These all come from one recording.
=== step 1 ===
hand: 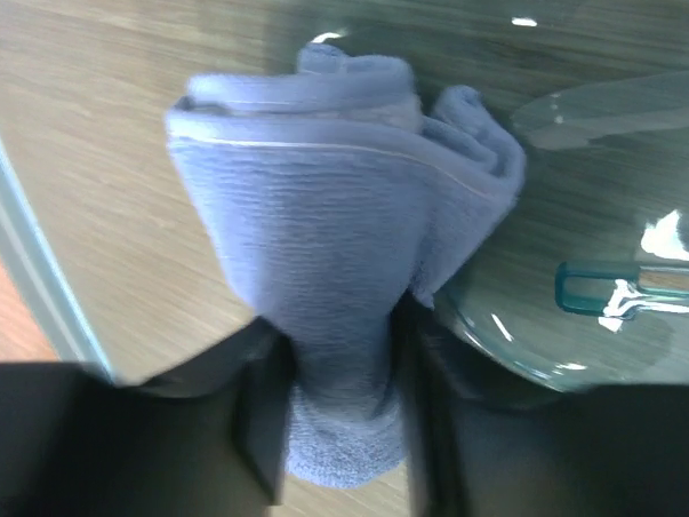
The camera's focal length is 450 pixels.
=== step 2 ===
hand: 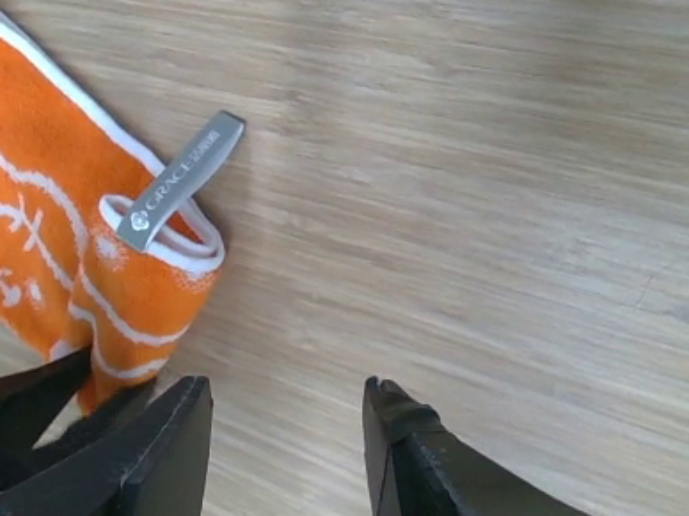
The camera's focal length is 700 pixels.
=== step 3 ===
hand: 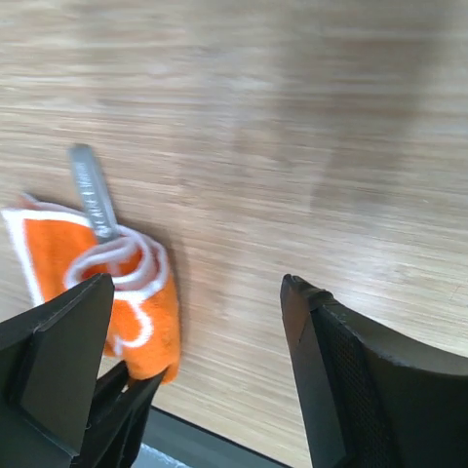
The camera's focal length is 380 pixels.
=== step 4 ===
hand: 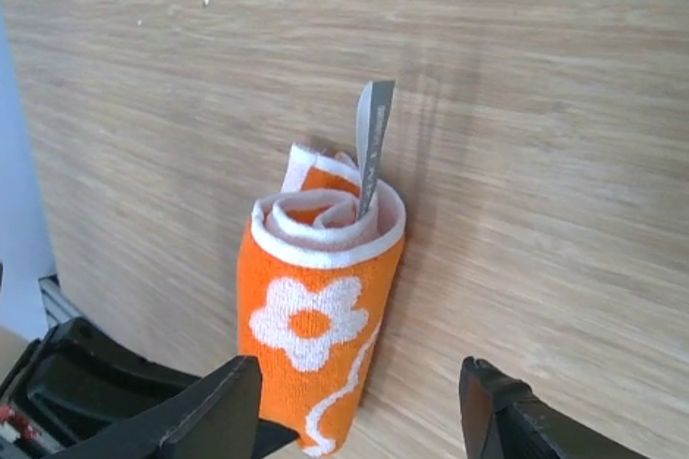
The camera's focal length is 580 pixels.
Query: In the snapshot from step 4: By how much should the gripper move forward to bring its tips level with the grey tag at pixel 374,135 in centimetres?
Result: Around 9.9 cm
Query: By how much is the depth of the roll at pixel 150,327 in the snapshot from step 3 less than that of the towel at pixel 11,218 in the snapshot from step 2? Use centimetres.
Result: 10.8 cm
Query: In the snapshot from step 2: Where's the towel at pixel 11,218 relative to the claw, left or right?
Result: Left
